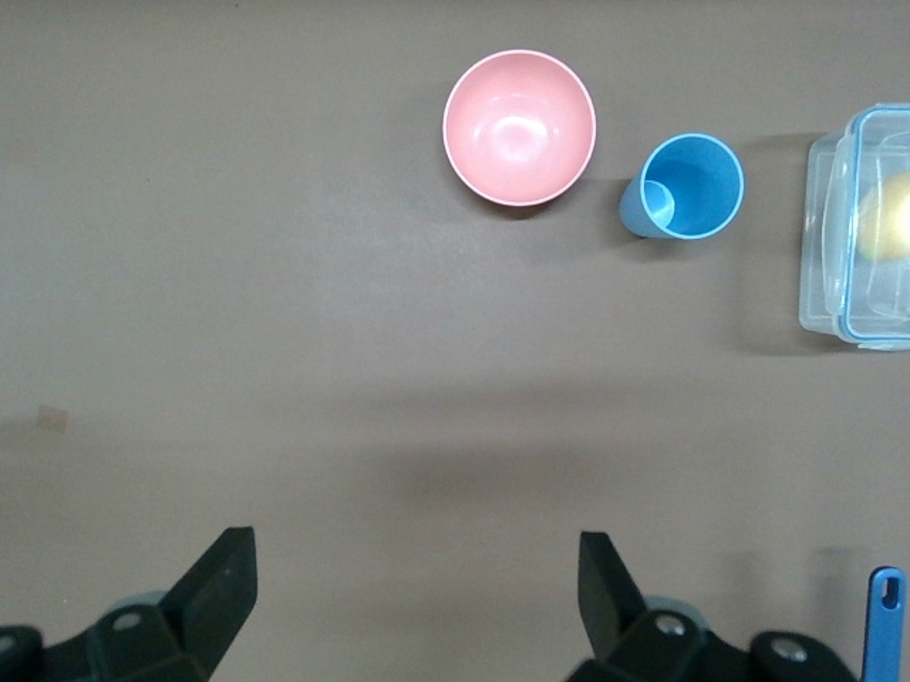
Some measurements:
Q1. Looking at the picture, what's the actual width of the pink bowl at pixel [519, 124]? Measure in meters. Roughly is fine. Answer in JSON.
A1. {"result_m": 0.14}

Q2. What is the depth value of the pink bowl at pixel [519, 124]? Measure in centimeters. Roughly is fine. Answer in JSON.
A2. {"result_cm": 52}

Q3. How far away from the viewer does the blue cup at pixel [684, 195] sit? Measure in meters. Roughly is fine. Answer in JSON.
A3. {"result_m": 0.51}

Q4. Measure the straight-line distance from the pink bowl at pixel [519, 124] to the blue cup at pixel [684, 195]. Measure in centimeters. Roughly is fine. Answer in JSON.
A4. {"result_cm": 17}

